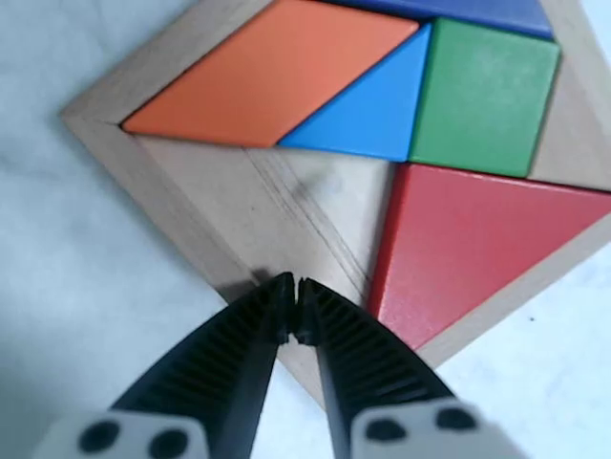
At what distance from the camera does the red triangle located at (477, 244) appear?
13.0 centimetres.
I'm checking: the light blue triangle located at (368, 109) further than 5 centimetres from the camera? Yes or no?
Yes.
The spot at pixel (203, 89) — depth?
10.6 centimetres.
